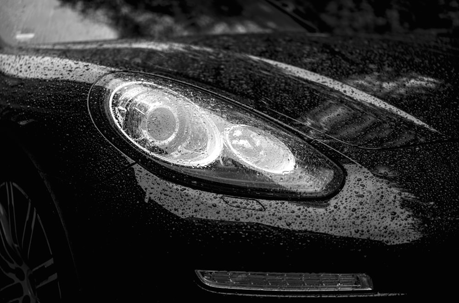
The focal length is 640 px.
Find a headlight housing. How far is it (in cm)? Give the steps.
Location: (208, 140)
Opposite edges: (90, 96), (338, 187)
Span in the image = √((338 - 90)² + (187 - 96)²) = 264 px
Physical span ≈ 58.7 cm
Distance = focal length × physical span / span in the image = 640 × 58.7 / 264 = 142.3 cm
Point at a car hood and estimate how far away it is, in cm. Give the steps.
Location: (310, 81)
Opposite edges: (40, 46), (458, 107)
Span in the image = √((458 - 40)² + (107 - 46)²) = 422 px
Physical span ≈ 111.7 cm
Distance = focal length × physical span / span in the image = 640 × 111.7 / 422 = 169.4 cm
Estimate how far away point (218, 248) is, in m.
1.330
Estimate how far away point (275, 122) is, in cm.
147.8
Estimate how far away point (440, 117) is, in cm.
155.5
